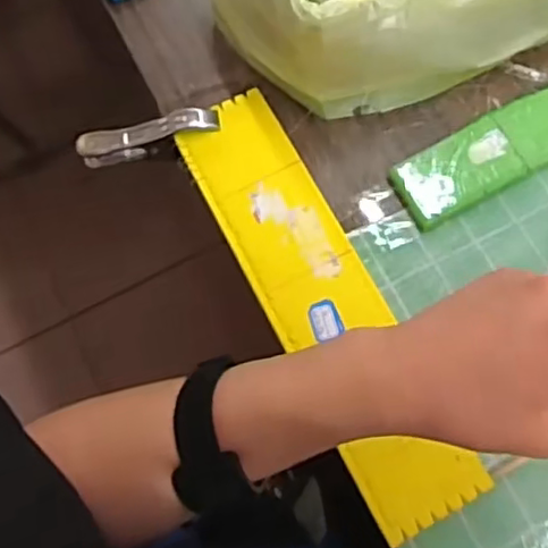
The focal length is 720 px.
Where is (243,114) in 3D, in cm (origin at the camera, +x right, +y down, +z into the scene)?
(-2.5, -13.1, 58.0)

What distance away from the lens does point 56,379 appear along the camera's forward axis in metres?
1.208

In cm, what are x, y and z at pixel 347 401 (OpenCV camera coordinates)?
(3.5, 5.9, 34.4)

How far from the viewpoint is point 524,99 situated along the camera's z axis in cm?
57.8

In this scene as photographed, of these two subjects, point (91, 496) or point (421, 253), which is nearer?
point (91, 496)

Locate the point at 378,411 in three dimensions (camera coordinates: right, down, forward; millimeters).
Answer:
(49, 63, 339)

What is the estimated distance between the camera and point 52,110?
137.2 centimetres

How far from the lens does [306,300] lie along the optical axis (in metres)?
0.530

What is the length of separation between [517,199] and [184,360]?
0.781 m

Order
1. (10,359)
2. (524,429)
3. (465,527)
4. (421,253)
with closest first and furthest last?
(524,429) → (465,527) → (421,253) → (10,359)

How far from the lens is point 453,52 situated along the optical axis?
0.548m

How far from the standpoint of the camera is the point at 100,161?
610 mm

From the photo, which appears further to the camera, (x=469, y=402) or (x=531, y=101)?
(x=531, y=101)

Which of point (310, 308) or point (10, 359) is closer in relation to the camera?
point (310, 308)

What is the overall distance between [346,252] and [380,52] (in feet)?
0.503

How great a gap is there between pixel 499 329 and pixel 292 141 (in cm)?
29.5

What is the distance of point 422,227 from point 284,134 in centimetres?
13.3

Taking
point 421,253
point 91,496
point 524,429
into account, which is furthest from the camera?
point 421,253

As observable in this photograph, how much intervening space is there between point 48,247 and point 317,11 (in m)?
0.929

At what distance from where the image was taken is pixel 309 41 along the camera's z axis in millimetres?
503

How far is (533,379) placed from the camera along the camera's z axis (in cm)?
32.1

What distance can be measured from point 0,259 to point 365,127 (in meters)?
0.892

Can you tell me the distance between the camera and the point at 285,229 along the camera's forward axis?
1.780ft
